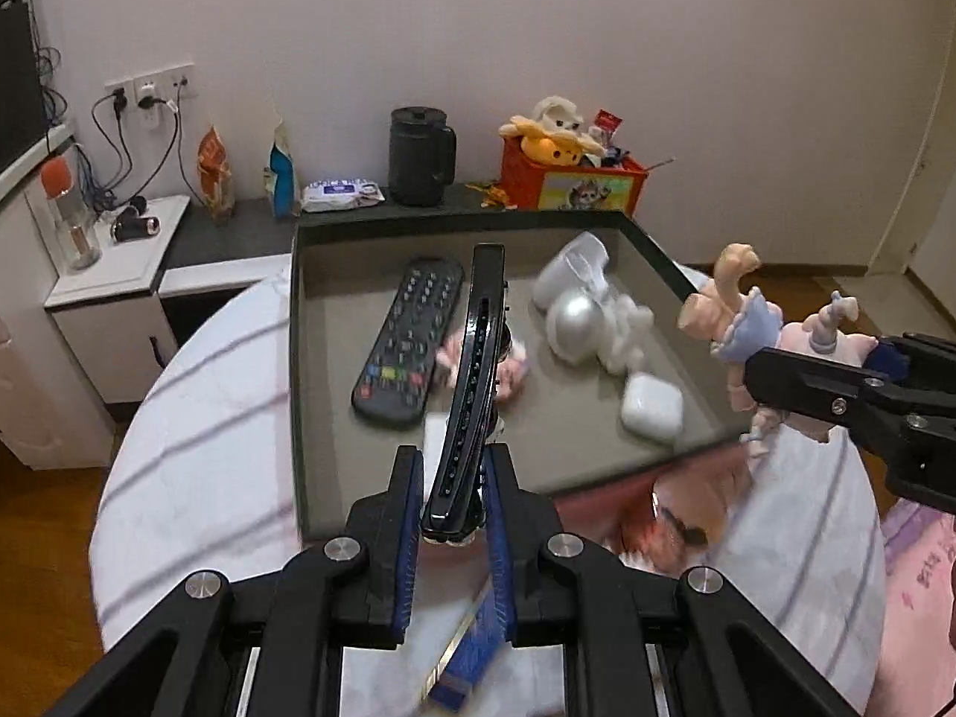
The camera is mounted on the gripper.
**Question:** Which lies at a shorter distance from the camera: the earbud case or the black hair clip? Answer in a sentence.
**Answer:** That would be the black hair clip.

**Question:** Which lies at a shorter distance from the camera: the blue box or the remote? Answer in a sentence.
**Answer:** That would be the blue box.

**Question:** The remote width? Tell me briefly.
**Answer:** roughly 0.042 m

